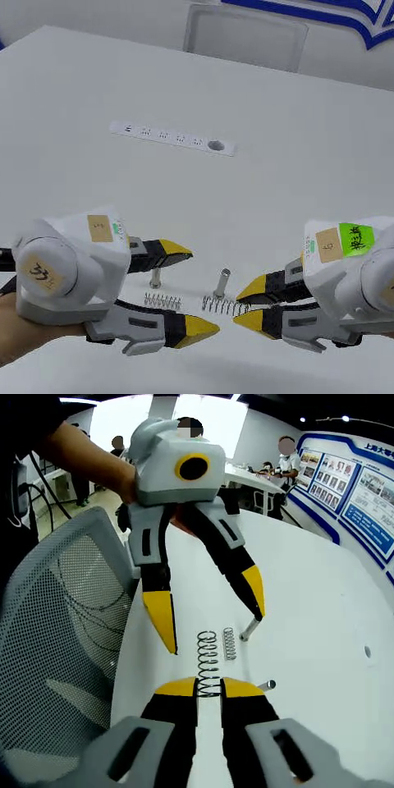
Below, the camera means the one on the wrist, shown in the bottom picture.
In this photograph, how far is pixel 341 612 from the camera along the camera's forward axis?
367mm

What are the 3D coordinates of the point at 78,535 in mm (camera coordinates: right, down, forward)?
(-179, -84, 206)

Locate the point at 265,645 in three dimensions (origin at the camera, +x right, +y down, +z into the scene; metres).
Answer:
(0.117, 0.094, 0.272)

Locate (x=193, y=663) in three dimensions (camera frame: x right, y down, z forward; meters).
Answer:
(-0.007, 0.104, 0.235)

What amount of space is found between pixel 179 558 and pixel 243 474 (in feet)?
7.374

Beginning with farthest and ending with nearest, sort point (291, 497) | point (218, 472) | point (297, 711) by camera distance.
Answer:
point (291, 497) → point (297, 711) → point (218, 472)

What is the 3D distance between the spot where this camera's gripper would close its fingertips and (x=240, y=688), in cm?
3.4

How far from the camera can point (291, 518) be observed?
11.051 feet

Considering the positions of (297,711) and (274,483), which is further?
(274,483)

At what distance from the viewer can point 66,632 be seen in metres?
0.188

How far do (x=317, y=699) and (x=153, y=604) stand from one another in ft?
1.011

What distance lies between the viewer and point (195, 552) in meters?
0.419

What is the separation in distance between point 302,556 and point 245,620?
40.1 centimetres

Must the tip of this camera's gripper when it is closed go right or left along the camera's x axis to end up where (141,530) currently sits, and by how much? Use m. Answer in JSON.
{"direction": "left", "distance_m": 0.060}

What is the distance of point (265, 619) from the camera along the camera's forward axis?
1.019 feet

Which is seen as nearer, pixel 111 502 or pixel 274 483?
pixel 274 483

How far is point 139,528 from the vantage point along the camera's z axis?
13.3cm

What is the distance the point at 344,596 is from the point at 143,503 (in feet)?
2.030

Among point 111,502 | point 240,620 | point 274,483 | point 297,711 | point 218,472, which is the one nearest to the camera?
point 218,472

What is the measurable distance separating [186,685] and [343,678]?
0.364m

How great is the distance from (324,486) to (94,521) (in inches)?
143.79

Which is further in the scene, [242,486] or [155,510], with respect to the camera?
[242,486]

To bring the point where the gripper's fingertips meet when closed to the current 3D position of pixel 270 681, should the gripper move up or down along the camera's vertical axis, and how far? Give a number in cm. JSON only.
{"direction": "down", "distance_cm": 4.2}

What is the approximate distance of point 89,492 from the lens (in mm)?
2654

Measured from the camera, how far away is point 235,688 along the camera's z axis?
92 millimetres

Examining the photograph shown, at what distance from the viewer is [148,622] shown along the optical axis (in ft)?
0.886

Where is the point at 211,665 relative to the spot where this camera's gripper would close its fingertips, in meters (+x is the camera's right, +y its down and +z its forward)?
(0.006, 0.043, 0.115)
